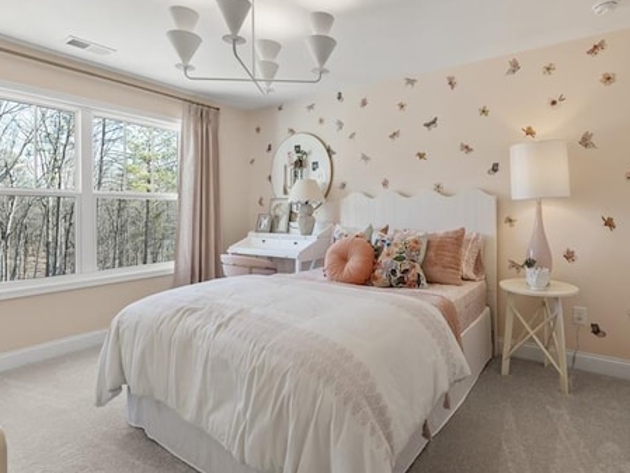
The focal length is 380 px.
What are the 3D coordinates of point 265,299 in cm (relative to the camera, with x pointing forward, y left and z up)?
(194, 23, -31)

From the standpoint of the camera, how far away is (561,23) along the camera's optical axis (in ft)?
7.11

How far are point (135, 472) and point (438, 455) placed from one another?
1.37 meters

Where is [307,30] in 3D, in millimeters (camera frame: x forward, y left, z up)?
(2504, 34, 1408)

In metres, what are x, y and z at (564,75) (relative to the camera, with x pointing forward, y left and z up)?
(2.43, -1.81, 1.17)

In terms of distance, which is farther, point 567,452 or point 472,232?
point 472,232

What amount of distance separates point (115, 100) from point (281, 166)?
1.63 meters

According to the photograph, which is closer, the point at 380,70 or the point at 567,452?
the point at 567,452

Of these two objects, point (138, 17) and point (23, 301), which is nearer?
point (138, 17)

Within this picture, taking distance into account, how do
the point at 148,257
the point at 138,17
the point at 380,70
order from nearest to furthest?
the point at 138,17, the point at 380,70, the point at 148,257

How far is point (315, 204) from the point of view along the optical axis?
156 inches

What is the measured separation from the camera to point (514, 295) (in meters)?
2.63

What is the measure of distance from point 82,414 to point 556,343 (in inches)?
112

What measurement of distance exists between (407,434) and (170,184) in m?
3.55

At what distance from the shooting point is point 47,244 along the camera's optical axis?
341 centimetres

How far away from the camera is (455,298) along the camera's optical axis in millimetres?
2174

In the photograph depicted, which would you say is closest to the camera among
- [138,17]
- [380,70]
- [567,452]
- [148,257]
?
[567,452]

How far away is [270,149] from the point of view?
14.6ft

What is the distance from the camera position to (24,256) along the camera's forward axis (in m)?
3.31

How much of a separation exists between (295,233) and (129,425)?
89.9 inches

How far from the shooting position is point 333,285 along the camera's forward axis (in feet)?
7.71

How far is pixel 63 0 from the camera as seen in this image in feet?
7.73

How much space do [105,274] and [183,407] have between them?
2.38 m
